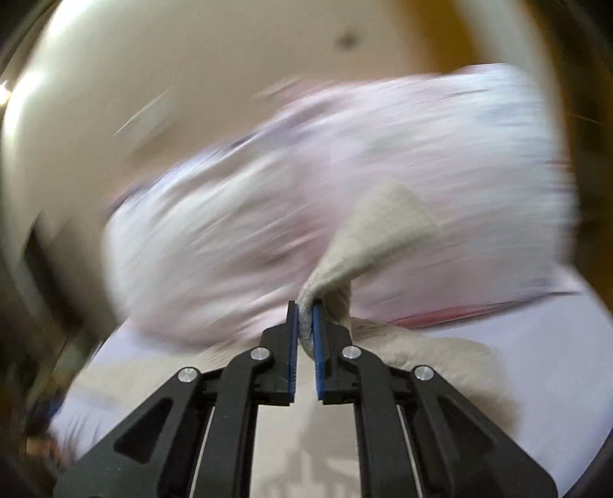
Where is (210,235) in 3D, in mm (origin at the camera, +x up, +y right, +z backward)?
(22, -124, -299)

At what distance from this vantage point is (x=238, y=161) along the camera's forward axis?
29.1 centimetres

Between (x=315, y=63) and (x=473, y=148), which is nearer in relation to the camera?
(x=473, y=148)

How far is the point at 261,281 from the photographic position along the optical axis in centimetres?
31.2

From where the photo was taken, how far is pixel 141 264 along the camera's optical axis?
32.8 cm

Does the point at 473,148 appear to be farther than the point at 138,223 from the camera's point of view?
No

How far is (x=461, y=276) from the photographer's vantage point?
0.23 meters

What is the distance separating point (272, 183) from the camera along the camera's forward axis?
28.2cm

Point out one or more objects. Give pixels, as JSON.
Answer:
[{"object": "beige garment", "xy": [368, 238]}, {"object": "sheet", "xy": [536, 345]}]

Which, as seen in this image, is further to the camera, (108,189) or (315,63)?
(108,189)

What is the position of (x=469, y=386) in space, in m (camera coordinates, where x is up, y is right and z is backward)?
(-0.109, 0.134, -0.132)

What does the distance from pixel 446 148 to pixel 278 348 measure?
0.21 metres

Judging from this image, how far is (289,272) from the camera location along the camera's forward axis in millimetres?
311

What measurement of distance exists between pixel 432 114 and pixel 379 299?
8.67 inches

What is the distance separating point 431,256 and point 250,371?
236mm

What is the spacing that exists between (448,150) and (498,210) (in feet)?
0.27

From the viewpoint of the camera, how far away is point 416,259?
9.63 inches

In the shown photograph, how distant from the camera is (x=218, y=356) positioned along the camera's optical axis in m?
0.33
